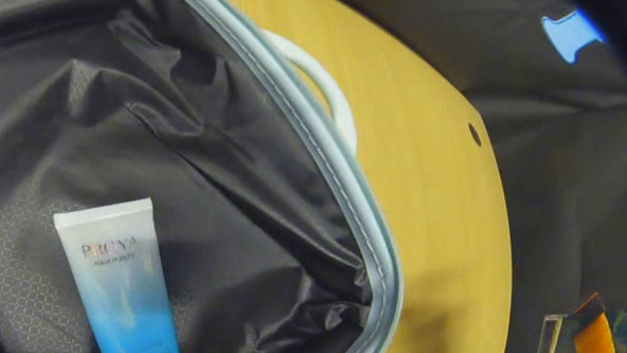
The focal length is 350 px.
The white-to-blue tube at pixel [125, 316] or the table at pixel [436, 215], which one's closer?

The white-to-blue tube

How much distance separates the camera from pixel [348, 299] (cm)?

About 18.9 cm

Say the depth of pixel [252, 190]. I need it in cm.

About 19.4 cm

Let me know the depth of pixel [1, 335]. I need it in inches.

About 3.3 in

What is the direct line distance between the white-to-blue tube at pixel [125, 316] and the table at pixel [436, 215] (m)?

About 0.395 m

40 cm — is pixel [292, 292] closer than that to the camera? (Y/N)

Y

